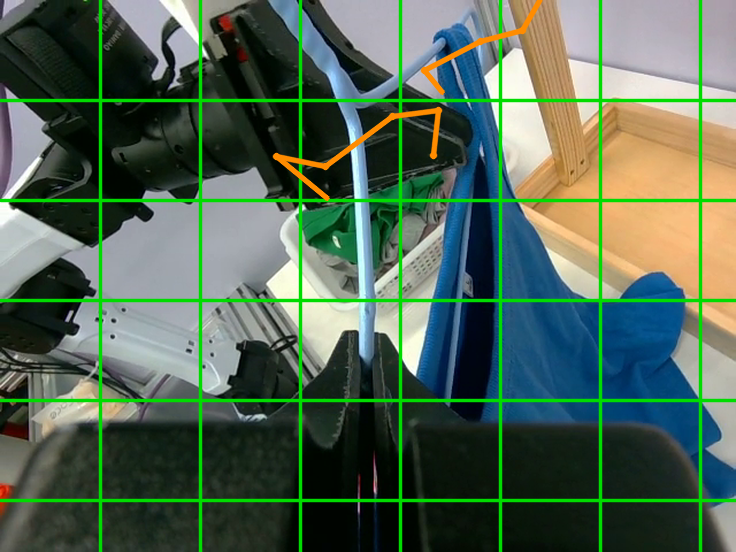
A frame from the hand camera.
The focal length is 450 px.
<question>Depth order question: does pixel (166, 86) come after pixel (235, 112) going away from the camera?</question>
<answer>Yep.</answer>
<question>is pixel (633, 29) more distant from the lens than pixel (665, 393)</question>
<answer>Yep.</answer>
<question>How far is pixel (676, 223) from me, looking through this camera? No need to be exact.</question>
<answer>About 0.57 m.</answer>
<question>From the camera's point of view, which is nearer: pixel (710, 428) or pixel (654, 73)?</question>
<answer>Pixel (710, 428).</answer>
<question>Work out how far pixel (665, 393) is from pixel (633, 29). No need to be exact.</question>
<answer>About 0.56 m.</answer>
